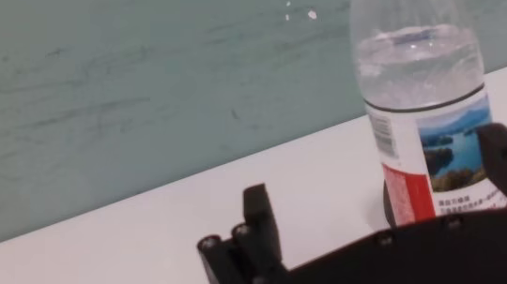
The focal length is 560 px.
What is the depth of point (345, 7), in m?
0.586
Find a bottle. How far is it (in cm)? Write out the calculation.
Location: (414, 44)
Edge pixels: (355, 69), (478, 44)
Size in the image = sqrt((478 - 355)^2 + (69 - 44)^2) = 126 px
Physical size: about 6.2 cm
Distance from the camera = focal length * physical size / size in the image = 560 * 6.2 / 126 = 27.6 cm
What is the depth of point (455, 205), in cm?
28.9
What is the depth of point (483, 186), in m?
0.289
